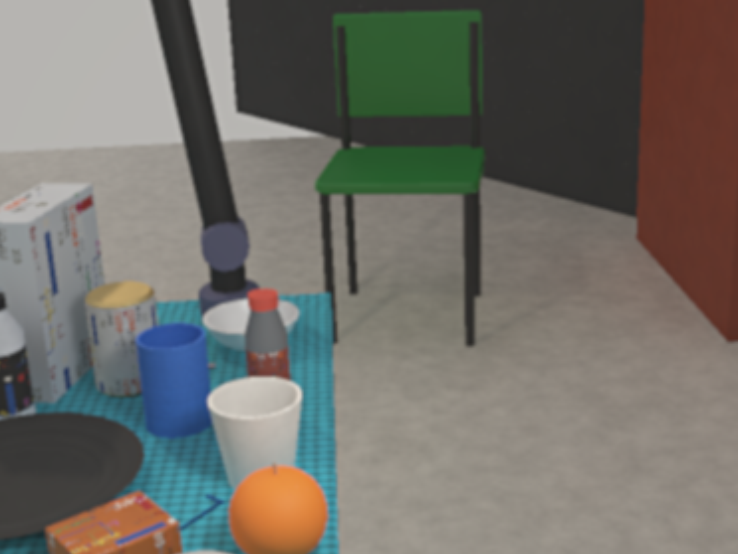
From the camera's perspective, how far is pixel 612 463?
240.4 centimetres

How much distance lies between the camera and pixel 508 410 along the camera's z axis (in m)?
2.660

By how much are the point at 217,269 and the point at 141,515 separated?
1.620ft

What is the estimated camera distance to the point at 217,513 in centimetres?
97.6

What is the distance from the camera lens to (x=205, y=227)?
1372 mm

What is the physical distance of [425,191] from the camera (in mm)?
2879

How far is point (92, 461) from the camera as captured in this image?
1.061 meters

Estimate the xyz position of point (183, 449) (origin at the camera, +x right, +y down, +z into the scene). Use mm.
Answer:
(-182, 169, 1087)

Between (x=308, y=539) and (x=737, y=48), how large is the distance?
226.9cm

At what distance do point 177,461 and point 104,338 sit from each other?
0.610ft

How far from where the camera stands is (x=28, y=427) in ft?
3.652

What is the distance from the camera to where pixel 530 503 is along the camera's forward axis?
226.8cm

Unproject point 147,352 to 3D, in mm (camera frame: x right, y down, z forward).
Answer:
(-216, 74, 1084)

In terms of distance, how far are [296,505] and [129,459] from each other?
0.784 ft
